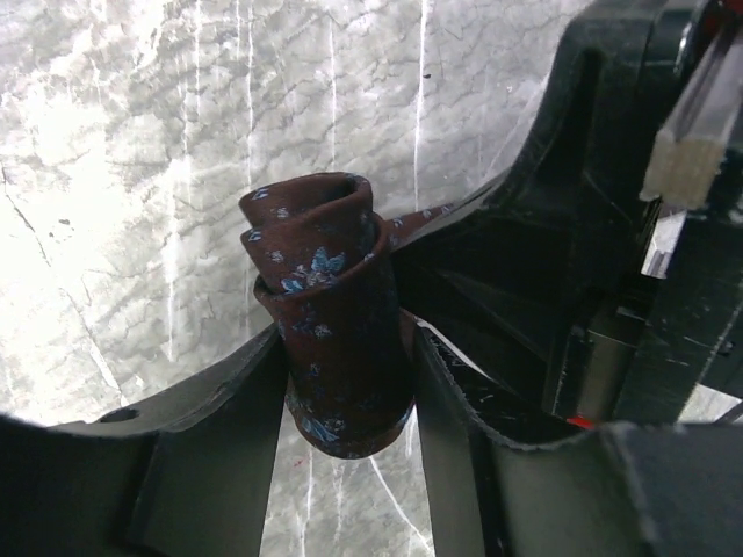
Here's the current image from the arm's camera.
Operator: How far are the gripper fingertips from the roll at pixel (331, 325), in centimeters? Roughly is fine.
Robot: 3cm.
